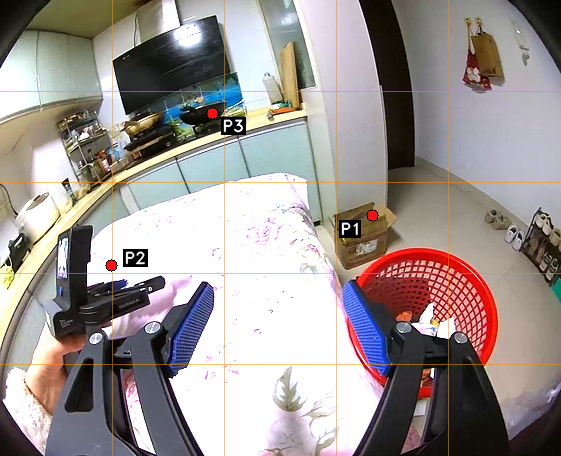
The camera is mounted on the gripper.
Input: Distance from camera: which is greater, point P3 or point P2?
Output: Point P3
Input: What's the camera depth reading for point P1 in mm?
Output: 1033 mm
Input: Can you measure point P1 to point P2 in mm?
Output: 1096 mm
